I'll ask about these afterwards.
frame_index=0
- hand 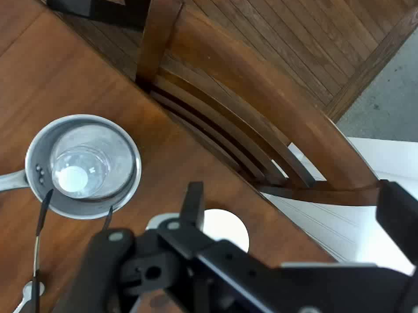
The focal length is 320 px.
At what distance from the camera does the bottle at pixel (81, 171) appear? 37.8cm
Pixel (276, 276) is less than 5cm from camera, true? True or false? False
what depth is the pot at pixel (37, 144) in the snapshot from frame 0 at 48.0cm
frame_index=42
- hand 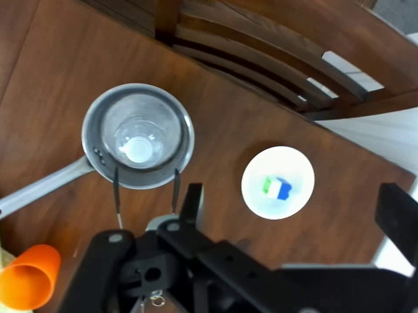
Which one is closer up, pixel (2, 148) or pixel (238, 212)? Pixel (2, 148)
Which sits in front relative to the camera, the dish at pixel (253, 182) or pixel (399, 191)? Pixel (399, 191)
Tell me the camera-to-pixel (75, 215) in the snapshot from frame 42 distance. 57.6cm
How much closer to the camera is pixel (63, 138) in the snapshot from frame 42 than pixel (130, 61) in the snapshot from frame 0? 79.6cm
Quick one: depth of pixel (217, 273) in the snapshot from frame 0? 8.6cm
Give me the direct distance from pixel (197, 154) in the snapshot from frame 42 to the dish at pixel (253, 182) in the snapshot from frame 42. 11.8cm
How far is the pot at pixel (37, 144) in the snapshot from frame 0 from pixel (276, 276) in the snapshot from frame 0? 47.9cm
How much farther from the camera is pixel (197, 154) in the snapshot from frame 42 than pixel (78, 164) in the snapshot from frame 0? 19.1cm
